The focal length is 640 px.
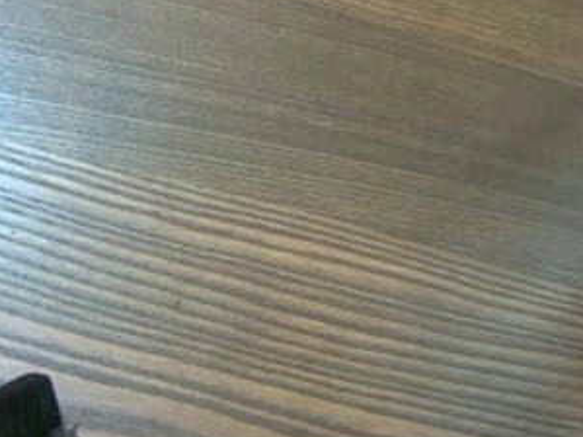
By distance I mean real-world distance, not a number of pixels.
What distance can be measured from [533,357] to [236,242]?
0.18m

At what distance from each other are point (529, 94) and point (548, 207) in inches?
2.75

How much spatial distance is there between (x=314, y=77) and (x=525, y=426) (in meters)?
0.23

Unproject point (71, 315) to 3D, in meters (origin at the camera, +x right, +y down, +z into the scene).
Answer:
(-0.105, 0.046, 0.322)

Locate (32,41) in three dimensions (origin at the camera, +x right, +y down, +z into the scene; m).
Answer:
(-0.130, -0.089, 0.333)

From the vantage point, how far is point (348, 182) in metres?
0.35

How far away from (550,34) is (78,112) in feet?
0.91

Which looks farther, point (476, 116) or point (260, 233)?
point (476, 116)

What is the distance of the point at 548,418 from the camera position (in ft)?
1.14

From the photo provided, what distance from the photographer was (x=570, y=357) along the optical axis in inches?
13.91

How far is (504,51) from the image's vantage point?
368mm

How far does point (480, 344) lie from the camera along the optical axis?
0.35m

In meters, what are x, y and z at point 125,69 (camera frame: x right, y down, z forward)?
(-0.085, -0.078, 0.337)

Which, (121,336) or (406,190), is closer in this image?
(121,336)

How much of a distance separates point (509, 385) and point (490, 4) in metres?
0.23

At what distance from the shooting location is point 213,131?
13.38 inches

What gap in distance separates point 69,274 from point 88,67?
0.10 m

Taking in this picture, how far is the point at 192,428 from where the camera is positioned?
1.062 ft

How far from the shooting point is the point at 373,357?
33.8 cm

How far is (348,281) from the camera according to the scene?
34.1cm

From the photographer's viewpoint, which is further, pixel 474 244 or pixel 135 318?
pixel 474 244
